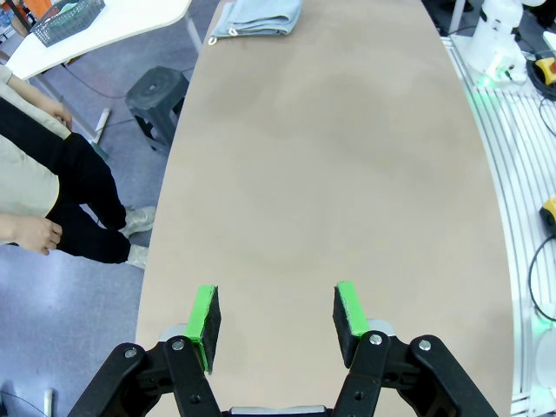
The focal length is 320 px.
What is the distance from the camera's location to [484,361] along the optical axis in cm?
35.4

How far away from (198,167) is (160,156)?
1.315 meters

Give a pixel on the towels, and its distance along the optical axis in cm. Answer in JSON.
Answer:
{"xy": [258, 16], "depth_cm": 67.7}

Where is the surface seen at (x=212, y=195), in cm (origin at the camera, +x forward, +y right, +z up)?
(52.7, -10.9, 3.3)

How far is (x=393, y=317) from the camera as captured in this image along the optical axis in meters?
0.408

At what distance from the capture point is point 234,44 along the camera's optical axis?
2.253 ft

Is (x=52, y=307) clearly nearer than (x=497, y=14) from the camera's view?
No

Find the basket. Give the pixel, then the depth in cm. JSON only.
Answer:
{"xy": [65, 17], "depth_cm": 85.1}

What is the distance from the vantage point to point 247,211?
0.506 metres

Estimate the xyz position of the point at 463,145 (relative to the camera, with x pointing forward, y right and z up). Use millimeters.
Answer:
(491, 338, 127)

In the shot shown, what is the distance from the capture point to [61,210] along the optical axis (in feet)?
2.793

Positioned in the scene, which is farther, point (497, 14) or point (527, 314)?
point (497, 14)

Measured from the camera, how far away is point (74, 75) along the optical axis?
7.610 feet

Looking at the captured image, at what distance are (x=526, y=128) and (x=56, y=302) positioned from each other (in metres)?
2.258

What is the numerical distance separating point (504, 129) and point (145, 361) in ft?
2.872

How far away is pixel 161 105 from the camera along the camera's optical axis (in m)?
1.322

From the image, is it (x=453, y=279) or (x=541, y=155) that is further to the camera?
(x=541, y=155)

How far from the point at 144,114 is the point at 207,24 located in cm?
132.1

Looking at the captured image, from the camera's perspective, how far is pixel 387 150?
510 mm
